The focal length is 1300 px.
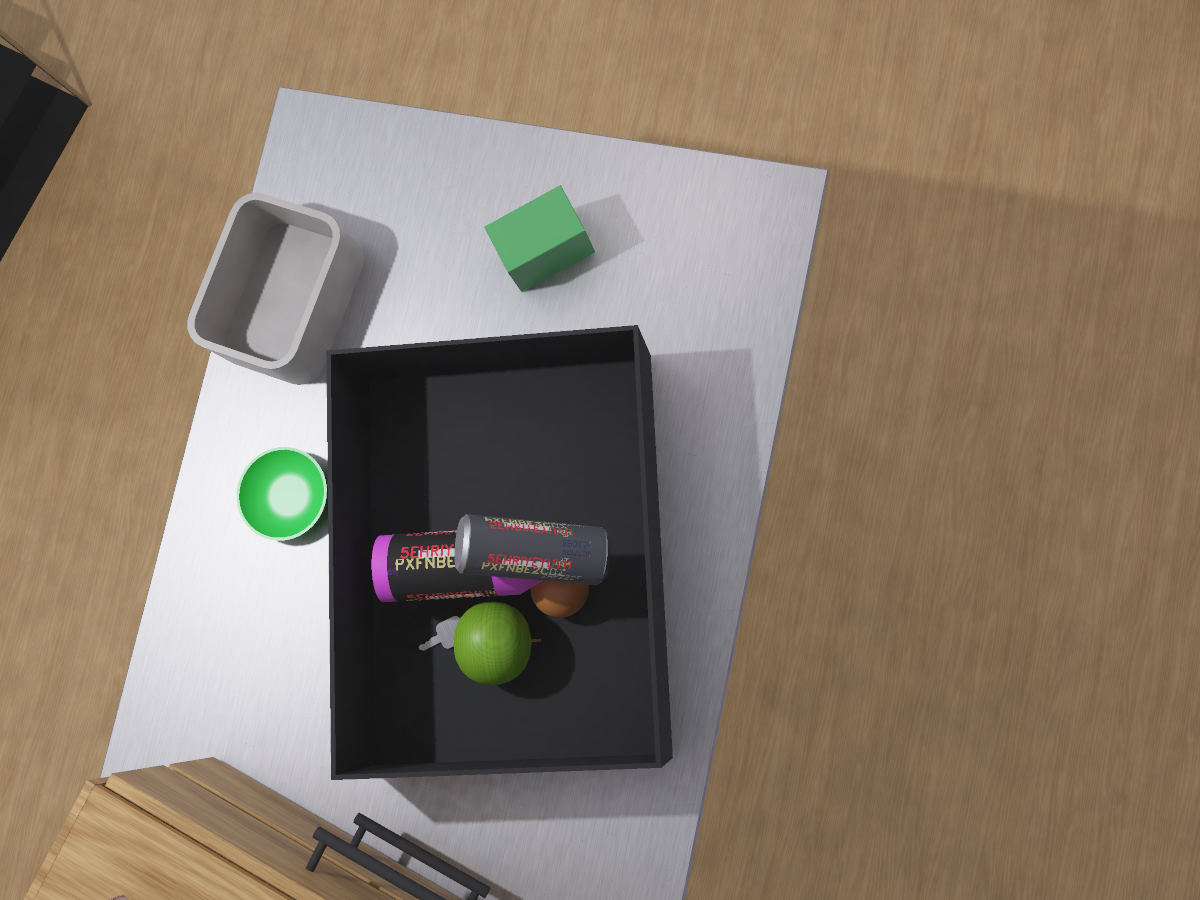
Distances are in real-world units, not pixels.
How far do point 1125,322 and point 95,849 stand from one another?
173.3 centimetres

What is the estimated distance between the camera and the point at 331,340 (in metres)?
1.366

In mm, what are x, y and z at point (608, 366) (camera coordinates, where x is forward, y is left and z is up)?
(1323, -9, 85)

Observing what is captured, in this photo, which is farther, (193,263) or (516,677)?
(193,263)

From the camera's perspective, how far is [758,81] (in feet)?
7.475

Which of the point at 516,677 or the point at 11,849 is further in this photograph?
the point at 11,849

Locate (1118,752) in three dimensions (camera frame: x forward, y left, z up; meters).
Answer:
(2.019, -0.805, -0.470)

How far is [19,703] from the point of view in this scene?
2284mm

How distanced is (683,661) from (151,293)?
1511 mm

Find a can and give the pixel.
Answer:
[531,550]

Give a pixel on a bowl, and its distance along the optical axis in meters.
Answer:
(281,493), 1.349 meters

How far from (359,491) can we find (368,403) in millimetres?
102

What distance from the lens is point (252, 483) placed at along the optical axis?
52.97 inches

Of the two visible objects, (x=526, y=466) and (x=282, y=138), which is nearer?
(x=526, y=466)

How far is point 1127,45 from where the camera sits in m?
2.197

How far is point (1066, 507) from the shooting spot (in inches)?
82.26

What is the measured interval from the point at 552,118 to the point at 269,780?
4.576ft

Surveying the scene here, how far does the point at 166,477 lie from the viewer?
7.592 feet

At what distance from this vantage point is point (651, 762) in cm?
114.5
